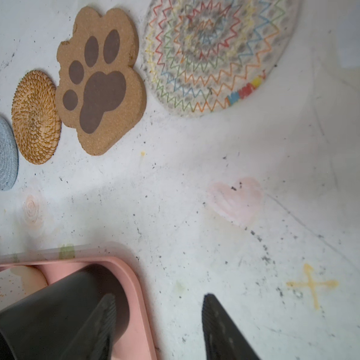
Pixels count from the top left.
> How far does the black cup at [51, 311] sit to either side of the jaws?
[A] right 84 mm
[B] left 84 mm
B
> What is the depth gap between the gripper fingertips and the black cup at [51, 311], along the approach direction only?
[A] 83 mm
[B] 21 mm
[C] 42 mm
C
